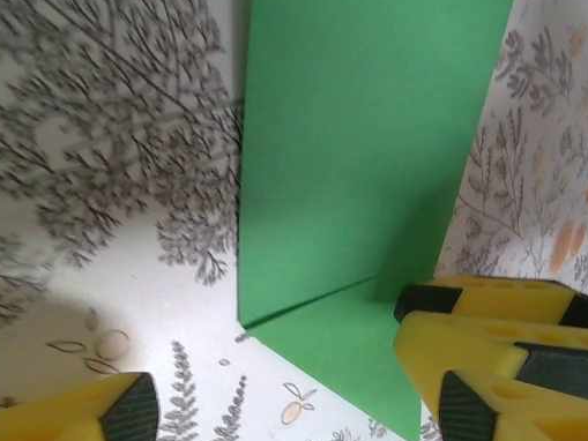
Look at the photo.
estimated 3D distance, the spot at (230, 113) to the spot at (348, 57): 41 millimeters
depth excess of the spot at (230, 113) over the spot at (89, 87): 22 millimeters
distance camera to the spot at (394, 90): 140 millimeters
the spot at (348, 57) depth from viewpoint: 123 millimeters
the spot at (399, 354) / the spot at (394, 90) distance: 84 millimeters
